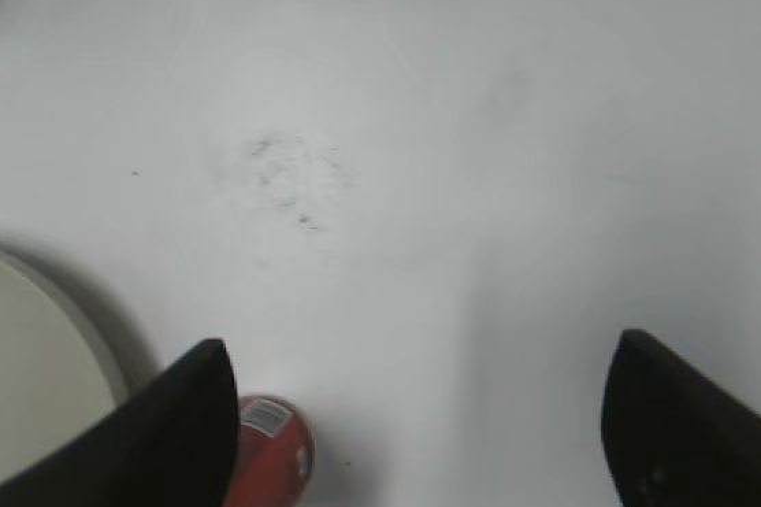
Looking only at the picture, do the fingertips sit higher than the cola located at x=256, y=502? yes
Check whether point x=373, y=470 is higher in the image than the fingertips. no
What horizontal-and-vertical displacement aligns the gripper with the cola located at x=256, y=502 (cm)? 6.2 centimeters to the left, then 11.9 centimeters down
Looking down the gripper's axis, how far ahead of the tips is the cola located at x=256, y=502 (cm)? 9.5 centimeters
